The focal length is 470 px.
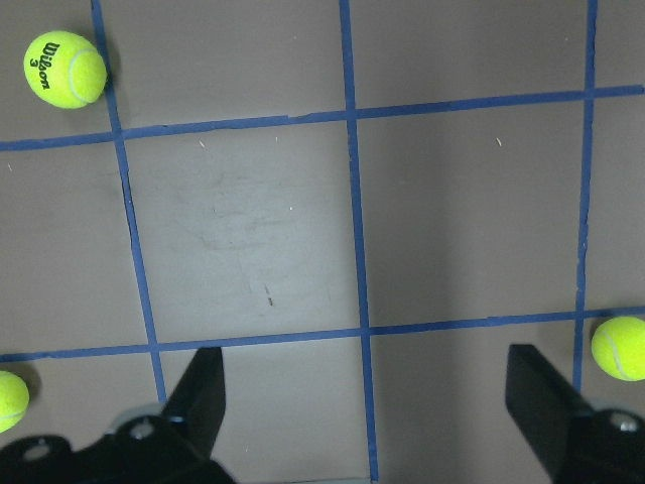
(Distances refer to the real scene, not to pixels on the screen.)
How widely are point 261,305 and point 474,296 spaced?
234mm

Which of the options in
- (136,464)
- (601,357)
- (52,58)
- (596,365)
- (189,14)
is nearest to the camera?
(136,464)

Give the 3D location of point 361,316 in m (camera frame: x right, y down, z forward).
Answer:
(0.034, 0.084, 0.523)

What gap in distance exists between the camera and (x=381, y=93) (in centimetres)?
47.1

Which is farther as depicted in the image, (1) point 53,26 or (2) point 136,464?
(1) point 53,26

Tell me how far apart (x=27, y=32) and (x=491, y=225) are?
505 millimetres

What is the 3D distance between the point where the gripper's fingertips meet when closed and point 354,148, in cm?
35.0

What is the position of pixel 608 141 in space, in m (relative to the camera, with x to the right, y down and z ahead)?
(0.285, -0.101, 0.483)

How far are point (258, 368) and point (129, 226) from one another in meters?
0.211

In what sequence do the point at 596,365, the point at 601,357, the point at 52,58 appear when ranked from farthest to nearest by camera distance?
the point at 596,365 > the point at 601,357 > the point at 52,58

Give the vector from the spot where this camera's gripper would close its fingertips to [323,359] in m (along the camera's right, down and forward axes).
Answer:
(-0.020, 0.096, 0.375)

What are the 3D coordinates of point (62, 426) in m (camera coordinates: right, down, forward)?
(-0.315, 0.219, 0.552)

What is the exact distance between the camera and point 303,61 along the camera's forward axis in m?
0.465

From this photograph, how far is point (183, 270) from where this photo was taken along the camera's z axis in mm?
511

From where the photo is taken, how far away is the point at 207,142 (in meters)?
0.481

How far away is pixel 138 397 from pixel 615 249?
558mm

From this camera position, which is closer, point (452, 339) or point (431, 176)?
point (431, 176)

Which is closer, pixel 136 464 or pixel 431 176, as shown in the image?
pixel 136 464

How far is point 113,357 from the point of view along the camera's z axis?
533 mm

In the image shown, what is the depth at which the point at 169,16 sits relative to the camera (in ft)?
1.494

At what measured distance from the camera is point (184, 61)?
46.4 centimetres

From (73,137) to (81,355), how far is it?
242mm

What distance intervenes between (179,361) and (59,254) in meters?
0.174

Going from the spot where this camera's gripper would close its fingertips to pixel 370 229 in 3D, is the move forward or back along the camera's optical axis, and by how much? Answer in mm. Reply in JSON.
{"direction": "forward", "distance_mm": 343}

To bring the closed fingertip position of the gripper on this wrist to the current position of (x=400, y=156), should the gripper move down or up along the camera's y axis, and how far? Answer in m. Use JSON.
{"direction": "up", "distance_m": 0.125}

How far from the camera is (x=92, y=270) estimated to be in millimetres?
511

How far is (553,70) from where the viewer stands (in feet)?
1.533
